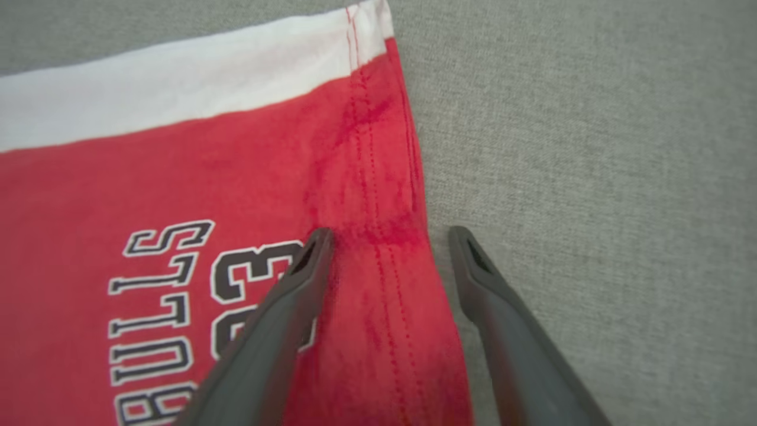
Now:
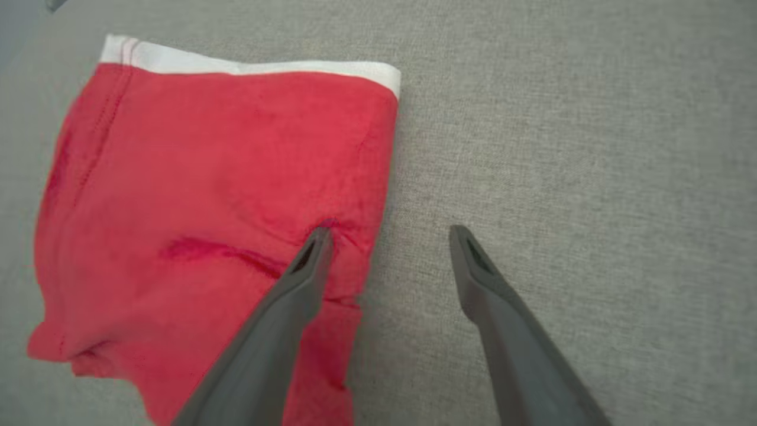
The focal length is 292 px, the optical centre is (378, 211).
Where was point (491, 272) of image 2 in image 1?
on the gripper
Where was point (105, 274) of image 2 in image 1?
out of view
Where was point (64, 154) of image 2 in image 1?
out of view
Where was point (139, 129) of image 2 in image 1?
out of view
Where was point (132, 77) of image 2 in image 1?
out of view
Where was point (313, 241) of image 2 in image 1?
on the gripper
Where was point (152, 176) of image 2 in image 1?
out of view
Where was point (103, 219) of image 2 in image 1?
out of view
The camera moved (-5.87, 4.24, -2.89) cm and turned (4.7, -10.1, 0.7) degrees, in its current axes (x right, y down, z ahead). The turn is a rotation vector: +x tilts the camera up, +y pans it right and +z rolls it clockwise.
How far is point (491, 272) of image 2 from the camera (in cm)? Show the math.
Match in image 1: it moves with the camera, so can't triangulate
Estimated depth: about 8.5 cm
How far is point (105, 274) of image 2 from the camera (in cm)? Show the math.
Match in image 1: out of view, so can't triangulate
Estimated depth: about 11.3 cm
